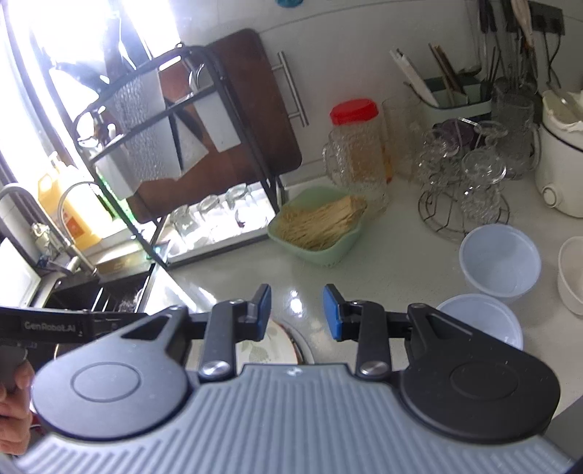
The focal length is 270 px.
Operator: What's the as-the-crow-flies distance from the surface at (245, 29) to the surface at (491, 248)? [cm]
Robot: Somewhere around 55.1cm.
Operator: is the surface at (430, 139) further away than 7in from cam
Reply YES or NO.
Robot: YES
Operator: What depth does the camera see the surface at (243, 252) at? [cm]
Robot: 50.8cm or so.
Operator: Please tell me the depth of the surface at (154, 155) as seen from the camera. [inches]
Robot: It's about 15.7in away.
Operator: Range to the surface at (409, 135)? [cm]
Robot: Roughly 43.4cm.
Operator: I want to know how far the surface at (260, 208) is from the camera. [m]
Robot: It's roughly 0.544m from the lens.
